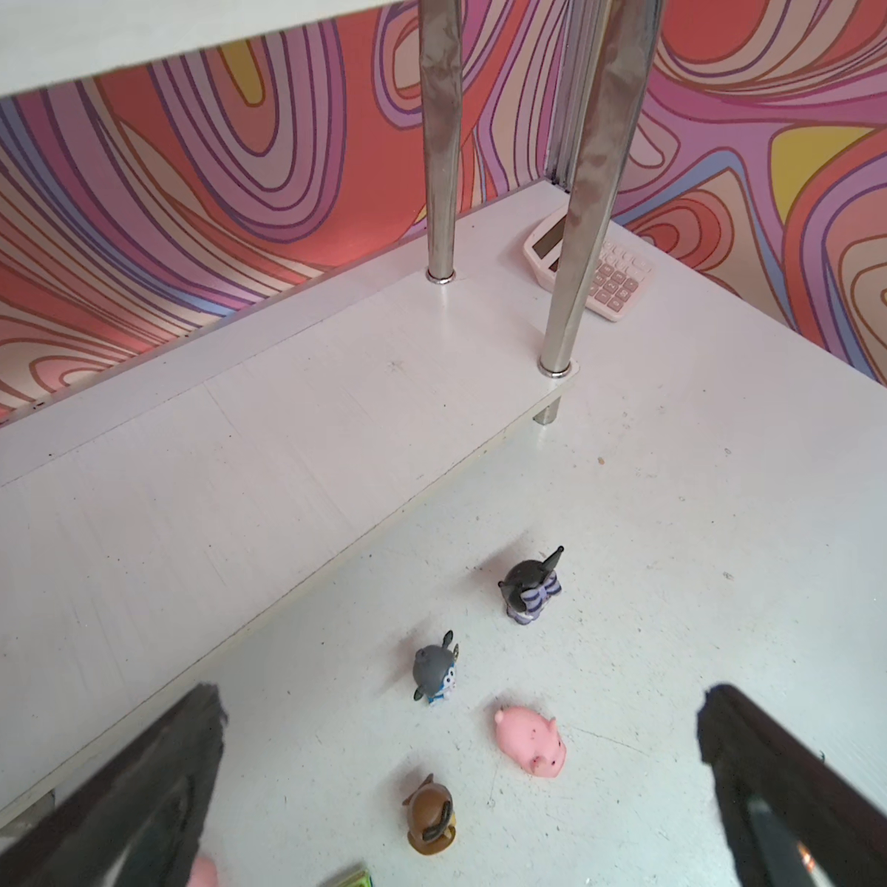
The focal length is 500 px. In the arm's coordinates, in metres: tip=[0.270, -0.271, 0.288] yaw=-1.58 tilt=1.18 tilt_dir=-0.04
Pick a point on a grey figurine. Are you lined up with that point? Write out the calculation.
Grey figurine: at (434, 672)
Going straight down, the gripper lands at: (436, 826)
Error right in the image ~ -0.004 m
Error up in the image ~ 0.075 m
Image right, in the arm's axes = (cos(yaw), sin(yaw)) = (cos(-1.58), sin(-1.58)) = (-0.009, -1.000)
Image up, in the arm's axes = (-sin(yaw), cos(yaw)) = (1.000, -0.009)
Move = error right * image right + error up * image up = -0.004 * (-0.009, -1.000) + 0.075 * (1.000, -0.009) = (0.075, 0.003) m
Target = tip + move = (0.270, -0.271) + (0.075, 0.003) = (0.345, -0.268) m
Distance to move = sqrt(0.075**2 + 0.003**2) = 0.075 m
Lined up (within 0.02 m)? 0.075 >= 0.02, so no
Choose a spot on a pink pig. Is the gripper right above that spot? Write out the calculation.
Pink pig: at (531, 741)
Going straight down, the gripper lands at: (436, 826)
Error right in the image ~ 0.059 m
Error up in the image ~ 0.042 m
Image right, in the arm's axes = (cos(yaw), sin(yaw)) = (cos(-1.58), sin(-1.58)) = (-0.009, -1.000)
Image up, in the arm's axes = (-sin(yaw), cos(yaw)) = (1.000, -0.009)
Move = error right * image right + error up * image up = 0.059 * (-0.009, -1.000) + 0.042 * (1.000, -0.009) = (0.041, -0.059) m
Target = tip + move = (0.270, -0.271) + (0.041, -0.059) = (0.311, -0.330) m
Distance to move = sqrt(0.041**2 + (-0.059)**2) = 0.072 m
Lined up (within 0.02 m)? 0.072 >= 0.02, so no
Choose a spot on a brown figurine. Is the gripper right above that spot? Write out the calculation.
Brown figurine: at (430, 818)
Going straight down, the gripper lands at: (436, 826)
Error right in the image ~ -0.004 m
Error up in the image ~ 0.003 m
Image right, in the arm's axes = (cos(yaw), sin(yaw)) = (cos(-1.58), sin(-1.58)) = (-0.009, -1.000)
Image up, in the arm's axes = (-sin(yaw), cos(yaw)) = (1.000, -0.009)
Move = error right * image right + error up * image up = -0.004 * (-0.009, -1.000) + 0.003 * (1.000, -0.009) = (0.003, 0.004) m
Target = tip + move = (0.270, -0.271) + (0.003, 0.004) = (0.273, -0.267) m
Distance to move = sqrt(0.003**2 + 0.004**2) = 0.005 m
Lined up (within 0.02 m)? 0.005 < 0.02, so yes
